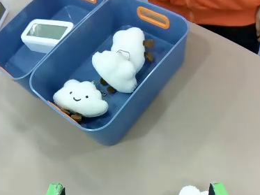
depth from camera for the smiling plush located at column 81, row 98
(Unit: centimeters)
45.4 centimeters
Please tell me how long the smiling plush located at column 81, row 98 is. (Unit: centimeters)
10.0 centimeters
